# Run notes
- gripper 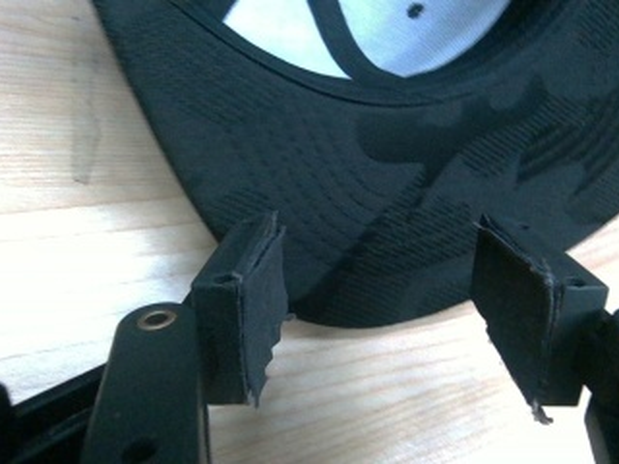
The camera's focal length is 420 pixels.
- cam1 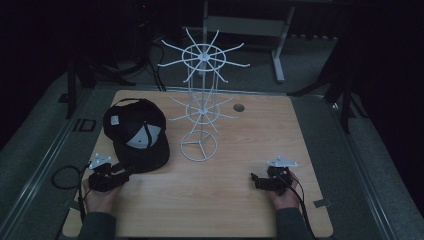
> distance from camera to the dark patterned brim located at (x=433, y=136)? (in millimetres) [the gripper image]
Approx. 140 mm
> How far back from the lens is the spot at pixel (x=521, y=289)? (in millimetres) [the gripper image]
Approx. 79 mm
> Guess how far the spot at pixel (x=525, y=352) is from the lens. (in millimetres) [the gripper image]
Approx. 79 mm
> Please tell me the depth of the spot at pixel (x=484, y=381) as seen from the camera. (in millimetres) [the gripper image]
Approx. 132 mm
